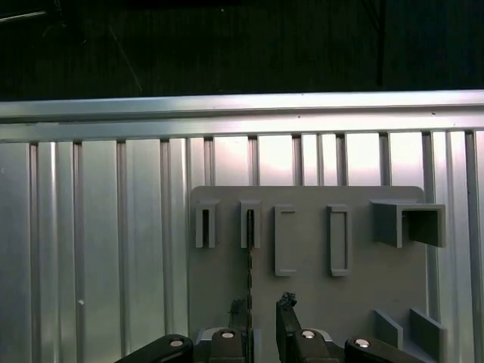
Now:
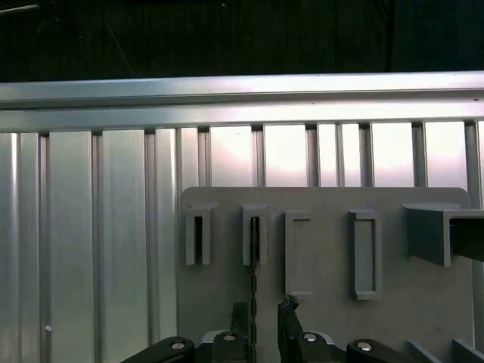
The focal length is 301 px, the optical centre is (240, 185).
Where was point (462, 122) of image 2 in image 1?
[420, 133]
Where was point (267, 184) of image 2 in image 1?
[260, 184]
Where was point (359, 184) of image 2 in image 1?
[336, 183]
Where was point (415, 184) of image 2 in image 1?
[382, 183]
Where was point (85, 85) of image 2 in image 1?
[110, 102]
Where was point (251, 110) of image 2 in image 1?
[247, 123]
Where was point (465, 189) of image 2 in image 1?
[421, 187]
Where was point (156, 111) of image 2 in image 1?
[169, 124]
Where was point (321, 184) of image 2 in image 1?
[305, 184]
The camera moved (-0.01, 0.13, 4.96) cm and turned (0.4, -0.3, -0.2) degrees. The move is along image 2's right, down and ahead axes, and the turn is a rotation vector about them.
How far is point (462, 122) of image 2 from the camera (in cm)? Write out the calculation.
Same point in image 1: (420, 133)
Lens distortion: small
Without the rotation = (420, 133) rotated by (-0.4, 0.3, 0.2) degrees = (422, 136)
Parallax in x = 422 - 462 = -40 px
Pixels from centre = 422 - 240 = 182 px
Depth = (focal length * move right - pixels from centre * move ahead) / parallax = (301 * (-0.01) - 182 * 4.96) / (-40) = (-3.01 - 902.72) / (-40) = -905.73 / (-40) = 22.6 cm
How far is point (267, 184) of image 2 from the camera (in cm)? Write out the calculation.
Same point in image 1: (260, 184)
Lens distortion: small
Without the rotation = (260, 184) rotated by (-0.4, 0.3, 0.2) degrees = (262, 186)
Parallax in x = 262 - 267 = -5 px, too small to triangulate
Depth ≈ 21.8 cm
